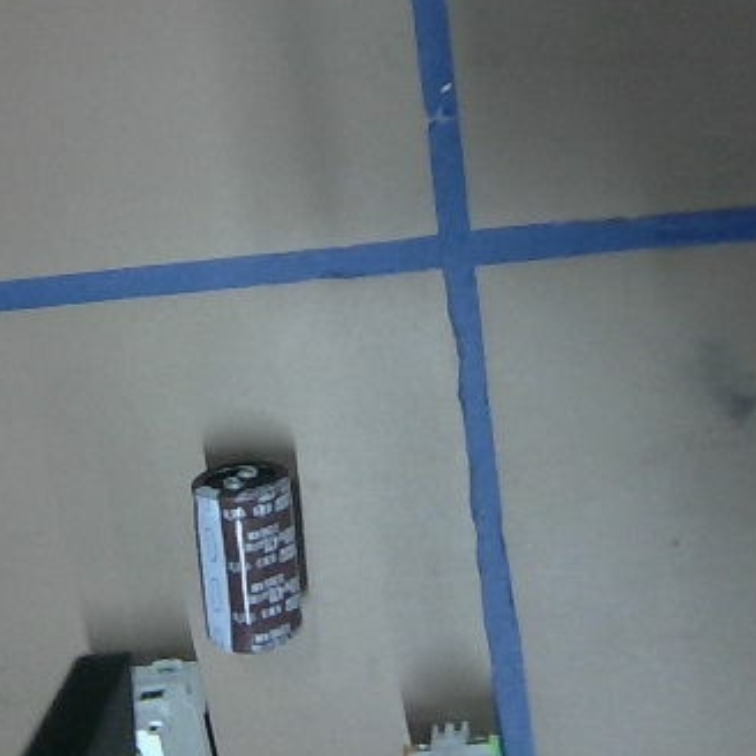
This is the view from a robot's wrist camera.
The capacitor width in inches? Answer: About 1.3 in.
Okay, and how long is the capacitor in inches? Answer: About 2.5 in.
